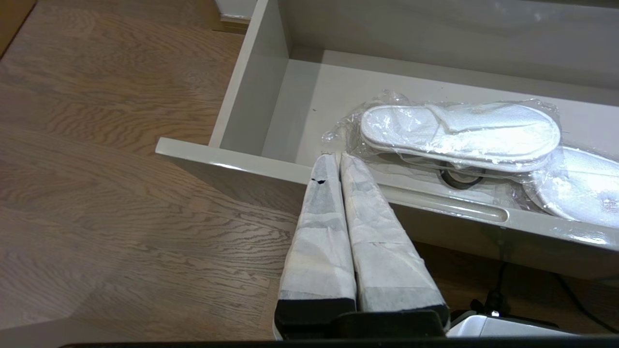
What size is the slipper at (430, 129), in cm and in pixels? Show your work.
Real size: about 27.8 cm
Opposite edges: (360, 122), (558, 142)
Apparent size = sqrt((558 - 360)^2 + (142 - 122)^2) = 199 px
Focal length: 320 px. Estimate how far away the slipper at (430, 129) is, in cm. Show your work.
Distance = focal length * real size / apparent size = 320 * 27.8 / 199 = 44.7 cm
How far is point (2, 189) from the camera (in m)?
1.06
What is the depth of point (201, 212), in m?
0.94
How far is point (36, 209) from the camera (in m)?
1.02
